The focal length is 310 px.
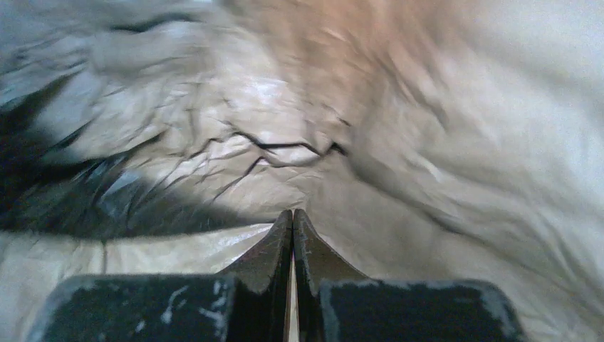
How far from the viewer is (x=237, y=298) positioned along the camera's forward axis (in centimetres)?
3.6

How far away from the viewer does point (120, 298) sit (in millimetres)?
32

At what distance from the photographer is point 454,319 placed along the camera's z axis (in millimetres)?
31

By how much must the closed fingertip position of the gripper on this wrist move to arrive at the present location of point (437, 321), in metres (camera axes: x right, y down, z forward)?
(0.018, -0.006, -0.118)

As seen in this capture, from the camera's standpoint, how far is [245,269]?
0.079 m

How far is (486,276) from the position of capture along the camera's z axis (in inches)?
8.09

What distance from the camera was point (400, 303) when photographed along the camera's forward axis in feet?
0.104

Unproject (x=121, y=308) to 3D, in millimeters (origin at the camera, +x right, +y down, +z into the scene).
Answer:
(-18, 14, 31)

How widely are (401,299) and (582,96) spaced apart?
11.30 inches

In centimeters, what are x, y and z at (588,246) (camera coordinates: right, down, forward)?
(17.5, 4.5, 18.6)

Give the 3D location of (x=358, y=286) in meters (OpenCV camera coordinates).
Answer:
(0.006, 0.012, 0.033)

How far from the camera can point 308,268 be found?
0.079m

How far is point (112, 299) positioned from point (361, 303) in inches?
1.01

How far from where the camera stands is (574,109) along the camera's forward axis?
225 millimetres

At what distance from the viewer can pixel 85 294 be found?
32 millimetres

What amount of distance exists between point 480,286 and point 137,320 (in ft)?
0.118

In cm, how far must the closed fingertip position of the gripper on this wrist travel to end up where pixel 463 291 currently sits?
11.9
